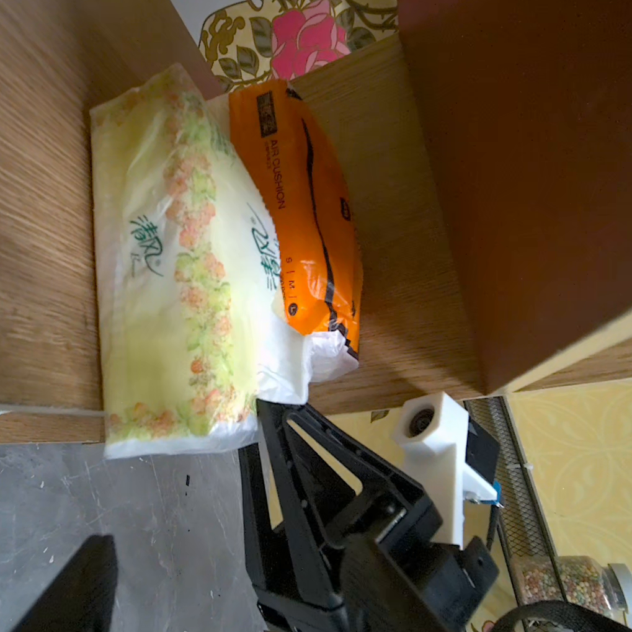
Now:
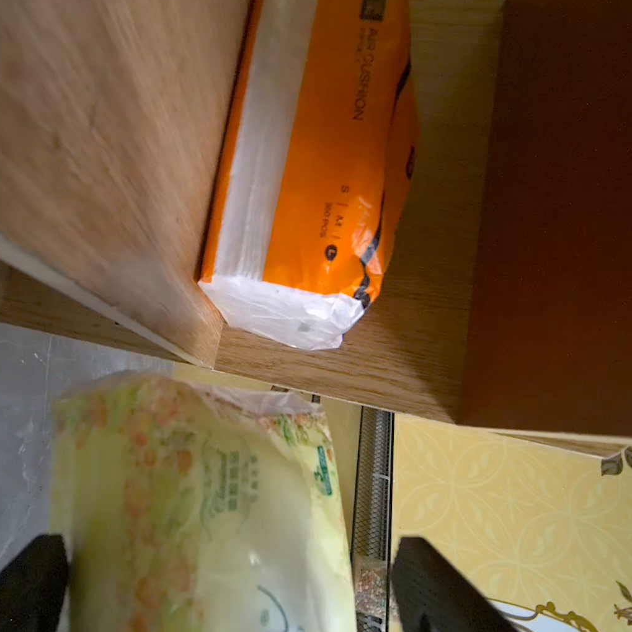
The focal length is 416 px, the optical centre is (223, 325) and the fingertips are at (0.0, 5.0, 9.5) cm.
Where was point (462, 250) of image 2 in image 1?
[435, 244]
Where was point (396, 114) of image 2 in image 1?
[314, 186]
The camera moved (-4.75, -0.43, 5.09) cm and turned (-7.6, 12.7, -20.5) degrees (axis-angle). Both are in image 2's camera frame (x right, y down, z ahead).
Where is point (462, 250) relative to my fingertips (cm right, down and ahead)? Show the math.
Same point in image 1: (435, 244)
Lens distortion: small
Corrected for the turn = (435, 244) rotated by (7.6, -12.7, 20.5) degrees = (357, 255)
Disparity in x = 357 - 462 = -105 px
Pixels from centre = 357 - 223 = 134 px
Depth = (focal length × move right - pixels from centre × move ahead) / disparity = (416 × (-4.75) - 134 × 5.09) / (-105) = (-1976 - 682.06) / (-105) = -2658.06 / (-105) = 25.3 cm
Right of the camera ≈ 14.5 cm
Down from the camera ≈ -4.2 cm
From the fingertips = (right, down, depth) - fingertips = (14.5, -4.2, 25.3) - (0.0, 5.0, 9.5) = (14.5, -9.2, 15.8) cm
Between the fingers? no
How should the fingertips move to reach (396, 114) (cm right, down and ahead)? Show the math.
Same point in image 1: (314, 186)
Lens distortion: small
Corrected for the turn = (314, 186) rotated by (7.6, -12.7, 20.5) degrees = (277, 155)
Disparity in x = 277 - 396 = -119 px
Pixels from centre = 277 - 223 = 54 px
Depth = (focal length × move right - pixels from centre × move ahead) / disparity = (416 × (-4.75) - 54 × 5.09) / (-119) = (-1976 - 274.86) / (-119) = -2250.86 / (-119) = 18.9 cm
Right of the camera ≈ 7.9 cm
Down from the camera ≈ -9.0 cm
From the fingertips = (right, down, depth) - fingertips = (7.9, -9.0, 18.9) - (0.0, 5.0, 9.5) = (7.9, -14.0, 9.4) cm
Between the fingers? no
